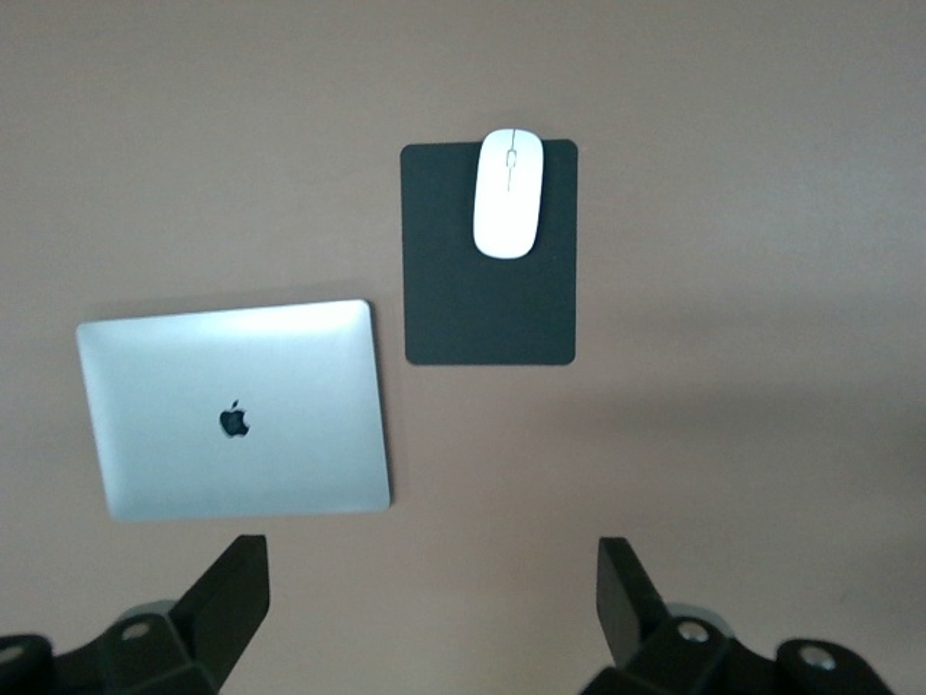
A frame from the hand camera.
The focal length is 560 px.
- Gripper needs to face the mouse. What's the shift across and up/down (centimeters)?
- right 4.7 cm, then up 19.1 cm
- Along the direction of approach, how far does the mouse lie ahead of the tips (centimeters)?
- 35.0 cm
